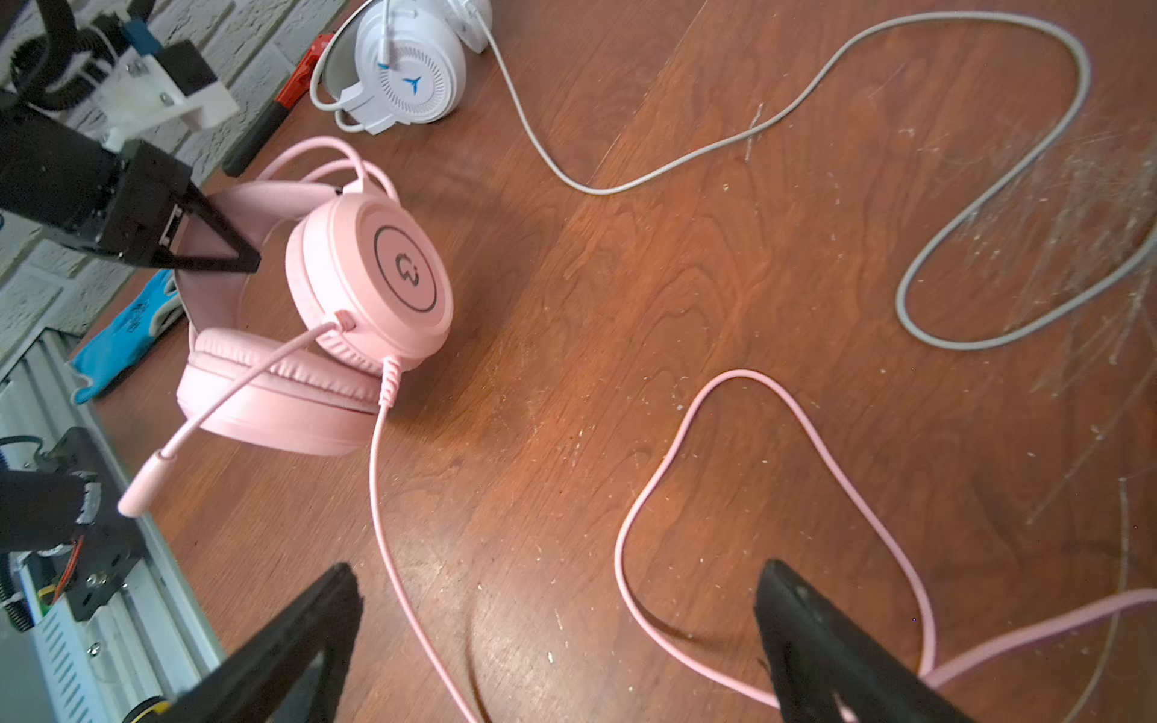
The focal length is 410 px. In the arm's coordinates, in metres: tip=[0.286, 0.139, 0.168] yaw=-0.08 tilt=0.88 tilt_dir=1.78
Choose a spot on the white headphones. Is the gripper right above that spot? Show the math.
White headphones: at (391, 64)
Going straight down, the gripper lands at: (638, 543)
Offset right in the picture ≈ -0.182 m
Offset up in the picture ≈ 0.370 m
Picture right, in the arm's axes = (cos(yaw), sin(yaw)) = (cos(-0.08), sin(-0.08)) = (0.997, -0.080)
Picture up, in the arm's axes = (-sin(yaw), cos(yaw)) = (0.080, 0.997)
Move = offset right · picture right + offset up · picture up = -0.182 · (0.997, -0.080) + 0.370 · (0.080, 0.997) = (-0.152, 0.383) m
New position = tip + move = (0.286, 0.139) + (-0.152, 0.383) = (0.134, 0.522) m
Length of the move = √((-0.152)² + 0.383²) = 0.412 m
Lined up (within 0.02 m)? 0.412 ≥ 0.02, so no
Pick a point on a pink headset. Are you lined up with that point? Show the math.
Pink headset: at (263, 393)
Going straight down, the gripper lands at: (638, 543)
Offset right in the picture ≈ -0.170 m
Offset up in the picture ≈ 0.070 m
Picture right, in the arm's axes = (cos(yaw), sin(yaw)) = (cos(-0.08), sin(-0.08)) = (0.997, -0.080)
Picture up, in the arm's axes = (-sin(yaw), cos(yaw)) = (0.080, 0.997)
Move = offset right · picture right + offset up · picture up = -0.170 · (0.997, -0.080) + 0.070 · (0.080, 0.997) = (-0.164, 0.083) m
New position = tip + move = (0.286, 0.139) + (-0.164, 0.083) = (0.122, 0.222) m
Length of the move = √((-0.164)² + 0.083²) = 0.184 m
Lined up (within 0.02 m)? 0.184 ≥ 0.02, so no
